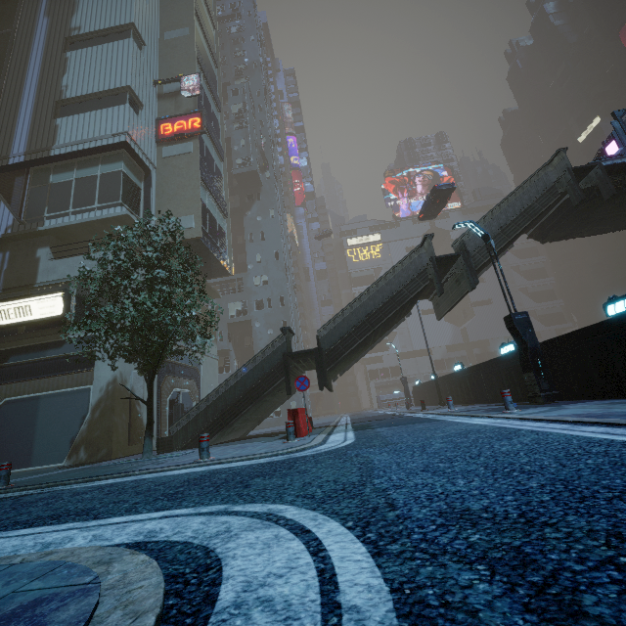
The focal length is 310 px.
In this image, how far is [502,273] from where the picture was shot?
11250mm

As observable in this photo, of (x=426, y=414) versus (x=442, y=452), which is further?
(x=426, y=414)

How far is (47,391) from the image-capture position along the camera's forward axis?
47.4 feet

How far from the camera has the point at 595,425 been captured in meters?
4.63

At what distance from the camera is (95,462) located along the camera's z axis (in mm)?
12609

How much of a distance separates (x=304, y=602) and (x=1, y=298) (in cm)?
2244

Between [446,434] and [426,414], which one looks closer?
[446,434]

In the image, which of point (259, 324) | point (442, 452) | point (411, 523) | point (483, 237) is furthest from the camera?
point (259, 324)

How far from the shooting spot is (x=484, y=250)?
13.5 m

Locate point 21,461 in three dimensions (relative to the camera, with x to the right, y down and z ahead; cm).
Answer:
(-1278, 648, 1370)

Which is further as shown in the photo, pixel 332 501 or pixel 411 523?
pixel 332 501

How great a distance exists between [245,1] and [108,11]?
143 feet

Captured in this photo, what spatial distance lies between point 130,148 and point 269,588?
23489mm

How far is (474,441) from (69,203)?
22966 mm

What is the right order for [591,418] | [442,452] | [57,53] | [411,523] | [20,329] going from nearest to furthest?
[411,523] → [442,452] → [591,418] → [20,329] → [57,53]

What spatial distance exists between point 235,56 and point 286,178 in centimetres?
2772

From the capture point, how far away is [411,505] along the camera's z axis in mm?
2221

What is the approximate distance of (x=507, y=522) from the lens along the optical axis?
1712 mm

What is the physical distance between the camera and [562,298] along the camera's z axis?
79.2m

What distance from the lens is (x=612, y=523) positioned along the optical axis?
60.3 inches

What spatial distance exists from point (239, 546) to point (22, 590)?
3.56 feet

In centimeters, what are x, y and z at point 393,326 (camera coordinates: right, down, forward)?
(444, 73, 1723)

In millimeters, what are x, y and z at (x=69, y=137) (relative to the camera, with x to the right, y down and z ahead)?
(-14730, -10640, 18969)
